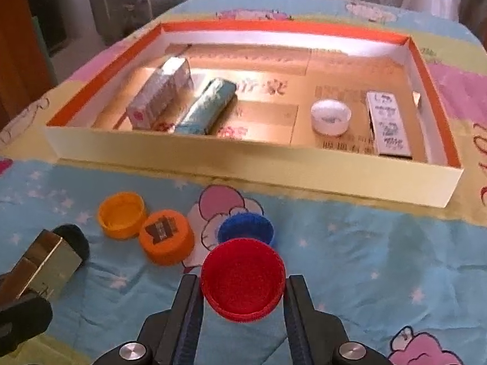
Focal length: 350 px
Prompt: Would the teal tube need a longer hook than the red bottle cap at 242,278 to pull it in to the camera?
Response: yes

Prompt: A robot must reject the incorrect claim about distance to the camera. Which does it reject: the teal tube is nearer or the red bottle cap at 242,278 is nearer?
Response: the teal tube is nearer

